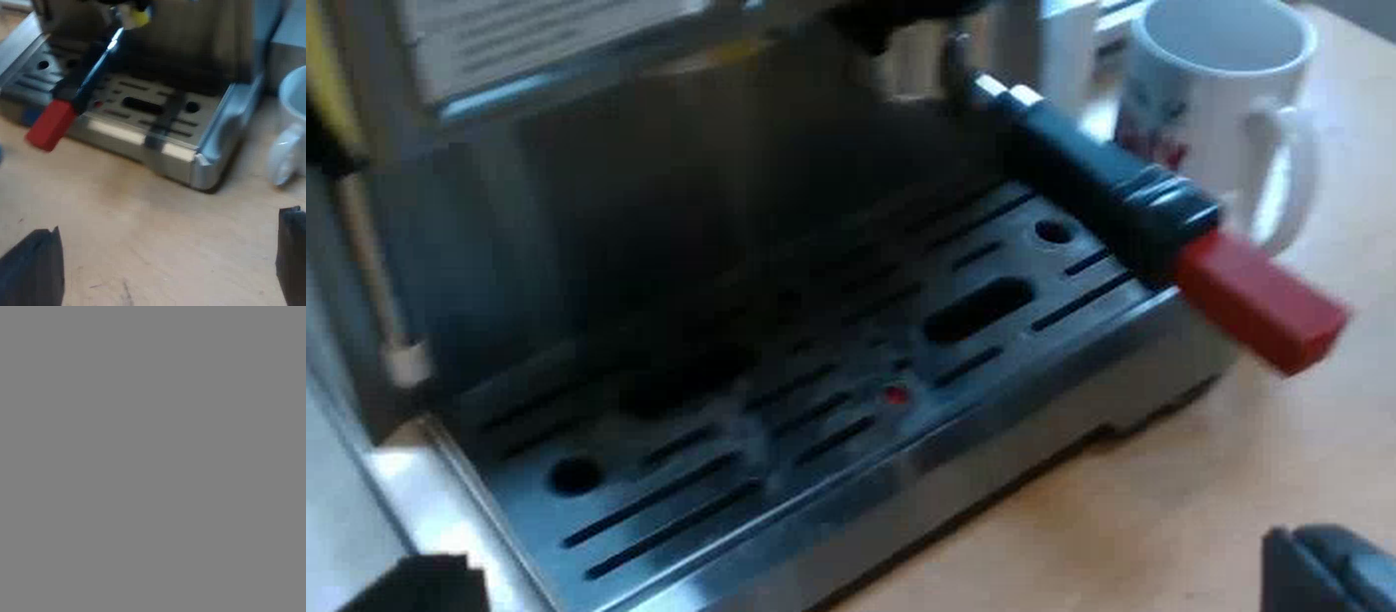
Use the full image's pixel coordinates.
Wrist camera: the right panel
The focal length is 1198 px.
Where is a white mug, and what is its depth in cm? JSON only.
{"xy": [1226, 86], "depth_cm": 52.6}
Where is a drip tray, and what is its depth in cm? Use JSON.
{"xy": [849, 432], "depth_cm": 42.4}
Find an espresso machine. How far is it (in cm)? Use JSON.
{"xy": [592, 115], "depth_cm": 40.3}
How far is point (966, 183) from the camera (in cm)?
52.9
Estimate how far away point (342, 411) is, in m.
0.43
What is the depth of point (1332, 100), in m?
0.68
